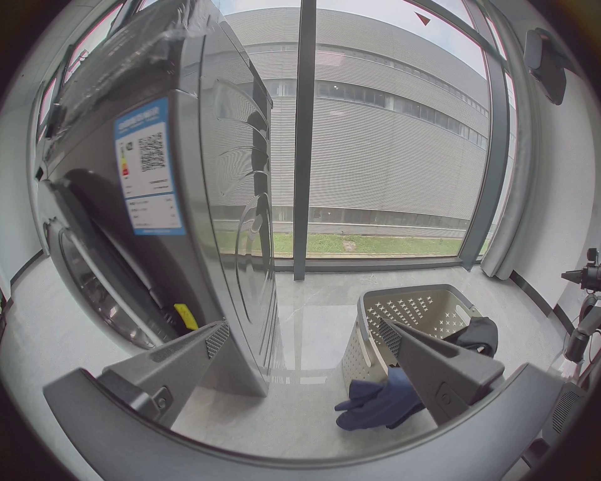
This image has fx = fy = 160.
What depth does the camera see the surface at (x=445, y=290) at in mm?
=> The surface at (x=445, y=290) sits about 415 millimeters away.
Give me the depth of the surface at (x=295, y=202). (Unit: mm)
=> The camera is 747 millimeters from the surface at (x=295, y=202).
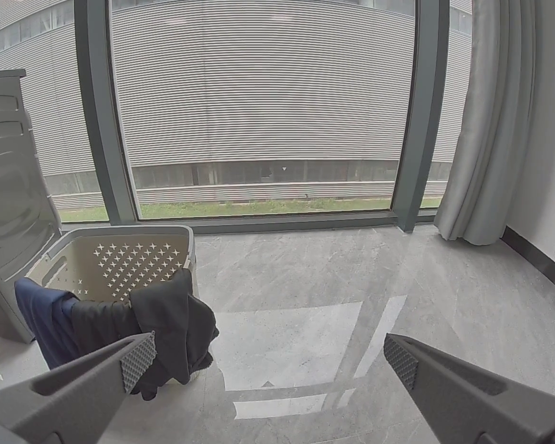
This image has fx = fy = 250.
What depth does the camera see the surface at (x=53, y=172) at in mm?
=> The surface at (x=53, y=172) sits about 997 millimeters away.
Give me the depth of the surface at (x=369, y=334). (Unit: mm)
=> The camera is 723 millimeters from the surface at (x=369, y=334).
